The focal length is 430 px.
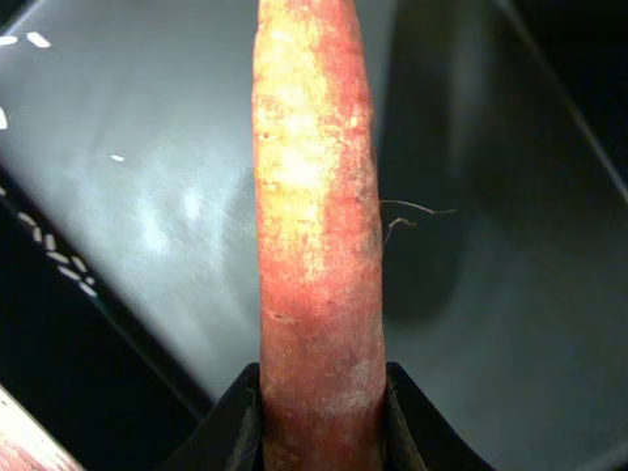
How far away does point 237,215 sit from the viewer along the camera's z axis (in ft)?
0.467

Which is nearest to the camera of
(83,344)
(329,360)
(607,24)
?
(329,360)

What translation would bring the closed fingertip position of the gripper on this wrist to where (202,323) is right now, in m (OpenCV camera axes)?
(-0.040, -0.002, 0.057)

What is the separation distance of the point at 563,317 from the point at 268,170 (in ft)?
0.398

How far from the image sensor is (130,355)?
0.153 m

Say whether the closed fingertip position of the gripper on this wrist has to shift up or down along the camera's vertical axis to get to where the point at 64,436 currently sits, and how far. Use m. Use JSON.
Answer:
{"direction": "down", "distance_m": 0.023}

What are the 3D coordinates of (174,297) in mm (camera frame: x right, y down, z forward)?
(-49, 22, 150)

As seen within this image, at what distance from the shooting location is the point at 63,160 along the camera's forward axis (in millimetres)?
142

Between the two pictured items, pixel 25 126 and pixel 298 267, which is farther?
pixel 25 126

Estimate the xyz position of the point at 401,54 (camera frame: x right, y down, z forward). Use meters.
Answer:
(0.026, -0.055, 0.128)

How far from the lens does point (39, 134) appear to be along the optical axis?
5.53 inches

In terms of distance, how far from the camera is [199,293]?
5.88 inches

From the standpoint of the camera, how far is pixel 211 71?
13.2 centimetres

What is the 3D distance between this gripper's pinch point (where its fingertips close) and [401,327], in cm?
6.0

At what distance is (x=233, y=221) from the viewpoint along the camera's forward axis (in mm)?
143

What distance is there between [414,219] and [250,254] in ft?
0.184

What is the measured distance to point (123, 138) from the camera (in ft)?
0.456

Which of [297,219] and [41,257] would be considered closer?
[297,219]

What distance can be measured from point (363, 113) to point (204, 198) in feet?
0.261

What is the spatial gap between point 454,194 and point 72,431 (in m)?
0.136

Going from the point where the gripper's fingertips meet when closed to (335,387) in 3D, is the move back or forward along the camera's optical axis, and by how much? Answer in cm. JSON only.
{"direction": "back", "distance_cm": 2.3}

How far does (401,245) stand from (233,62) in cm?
7.9

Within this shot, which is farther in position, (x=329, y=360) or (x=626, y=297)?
(x=626, y=297)

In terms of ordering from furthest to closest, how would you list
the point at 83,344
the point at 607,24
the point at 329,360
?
the point at 83,344 → the point at 607,24 → the point at 329,360

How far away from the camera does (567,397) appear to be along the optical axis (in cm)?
14.9

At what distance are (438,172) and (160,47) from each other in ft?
0.314

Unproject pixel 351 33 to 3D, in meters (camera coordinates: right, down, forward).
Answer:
(0.007, -0.037, 0.078)
